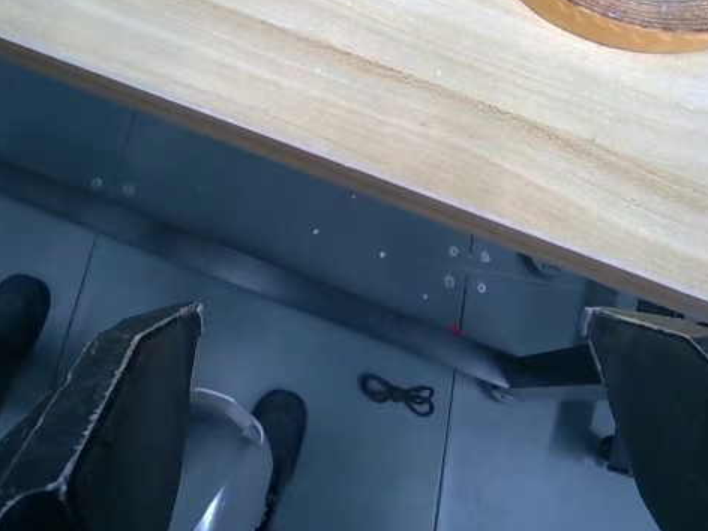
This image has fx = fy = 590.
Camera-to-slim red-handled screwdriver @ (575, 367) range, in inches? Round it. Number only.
No slim red-handled screwdriver in this image

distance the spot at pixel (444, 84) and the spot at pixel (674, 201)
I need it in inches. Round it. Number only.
3

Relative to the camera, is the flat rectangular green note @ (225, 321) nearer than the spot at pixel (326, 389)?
Not in view

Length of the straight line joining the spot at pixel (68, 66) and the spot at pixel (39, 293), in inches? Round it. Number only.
24

